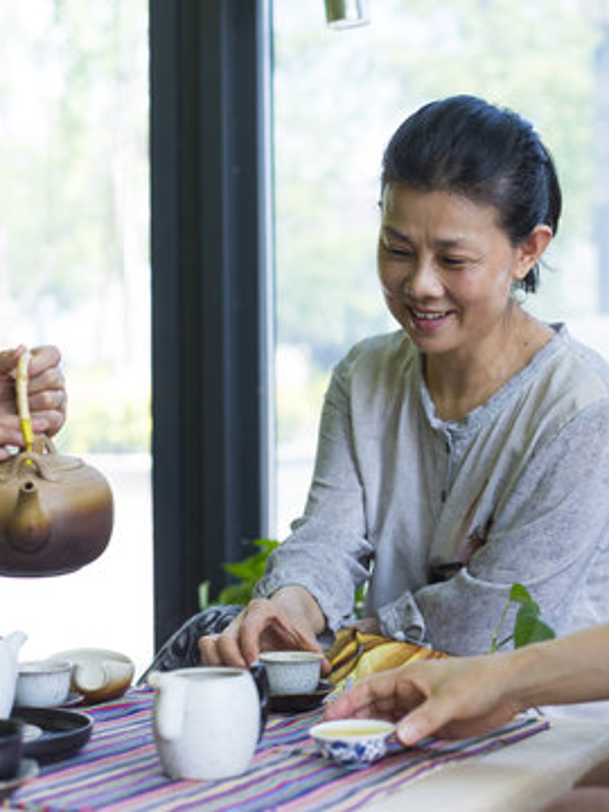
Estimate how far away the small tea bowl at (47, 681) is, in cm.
171.5
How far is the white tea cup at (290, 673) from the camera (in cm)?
177.1
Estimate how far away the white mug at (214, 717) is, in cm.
141.6
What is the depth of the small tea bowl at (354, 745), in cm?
147.7
